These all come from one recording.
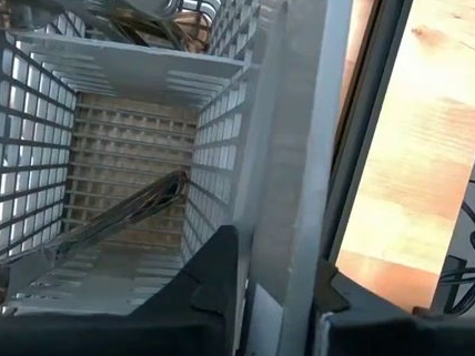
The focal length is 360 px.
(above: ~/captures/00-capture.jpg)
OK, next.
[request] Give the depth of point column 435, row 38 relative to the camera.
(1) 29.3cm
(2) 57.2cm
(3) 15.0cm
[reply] 1
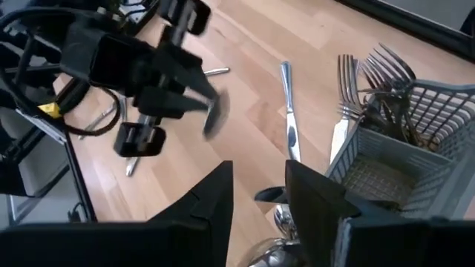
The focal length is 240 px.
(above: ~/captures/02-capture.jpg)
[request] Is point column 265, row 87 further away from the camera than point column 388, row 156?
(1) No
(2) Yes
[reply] 2
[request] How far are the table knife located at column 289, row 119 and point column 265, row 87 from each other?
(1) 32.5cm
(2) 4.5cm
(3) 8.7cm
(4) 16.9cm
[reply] 3
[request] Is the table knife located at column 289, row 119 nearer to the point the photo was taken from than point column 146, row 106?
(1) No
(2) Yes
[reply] 1
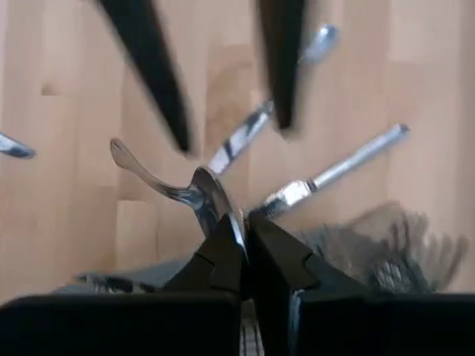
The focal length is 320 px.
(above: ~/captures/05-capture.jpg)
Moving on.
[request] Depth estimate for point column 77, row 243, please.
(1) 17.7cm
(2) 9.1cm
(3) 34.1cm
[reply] 3
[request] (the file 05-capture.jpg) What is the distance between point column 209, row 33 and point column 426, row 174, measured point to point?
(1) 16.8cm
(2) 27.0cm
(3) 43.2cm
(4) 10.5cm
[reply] 2
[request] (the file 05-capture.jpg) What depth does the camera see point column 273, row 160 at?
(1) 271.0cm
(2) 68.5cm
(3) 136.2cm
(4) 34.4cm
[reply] 4
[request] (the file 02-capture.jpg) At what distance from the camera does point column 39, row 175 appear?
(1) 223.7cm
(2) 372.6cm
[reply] 1
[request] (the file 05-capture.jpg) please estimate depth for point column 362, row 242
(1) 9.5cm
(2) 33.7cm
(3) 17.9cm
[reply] 2
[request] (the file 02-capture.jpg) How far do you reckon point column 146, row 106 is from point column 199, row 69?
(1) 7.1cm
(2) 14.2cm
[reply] 1
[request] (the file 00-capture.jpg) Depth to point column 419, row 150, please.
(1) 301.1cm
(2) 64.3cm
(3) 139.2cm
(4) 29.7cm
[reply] 4
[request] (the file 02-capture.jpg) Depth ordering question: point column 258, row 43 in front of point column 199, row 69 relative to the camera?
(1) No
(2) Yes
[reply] 1
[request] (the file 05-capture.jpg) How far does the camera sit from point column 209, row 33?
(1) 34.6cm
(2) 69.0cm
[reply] 1
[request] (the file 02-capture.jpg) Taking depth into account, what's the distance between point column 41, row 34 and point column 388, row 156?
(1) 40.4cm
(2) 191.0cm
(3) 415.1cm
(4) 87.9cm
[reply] 1
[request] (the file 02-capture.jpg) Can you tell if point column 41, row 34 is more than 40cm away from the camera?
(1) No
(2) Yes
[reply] 1
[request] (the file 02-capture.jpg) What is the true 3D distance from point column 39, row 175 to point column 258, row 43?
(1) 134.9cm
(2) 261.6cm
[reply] 2
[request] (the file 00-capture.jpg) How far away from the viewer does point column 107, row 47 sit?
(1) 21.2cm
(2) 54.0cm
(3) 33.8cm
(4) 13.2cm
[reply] 4
